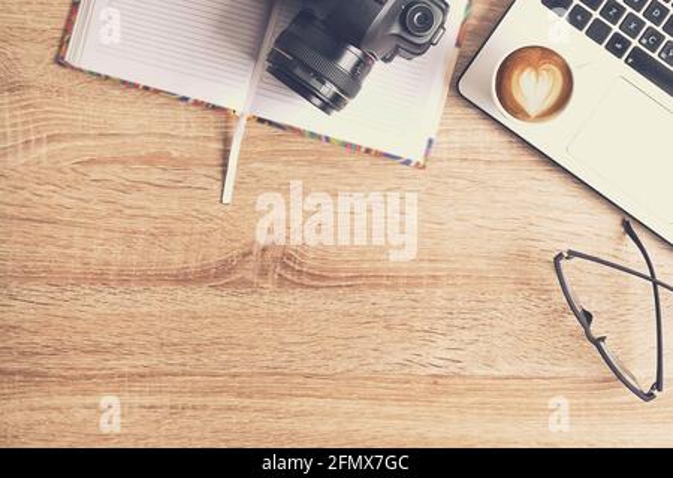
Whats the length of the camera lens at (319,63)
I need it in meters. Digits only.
0.072
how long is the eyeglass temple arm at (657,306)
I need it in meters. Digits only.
0.137
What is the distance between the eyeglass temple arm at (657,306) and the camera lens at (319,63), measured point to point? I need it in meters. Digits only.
0.330
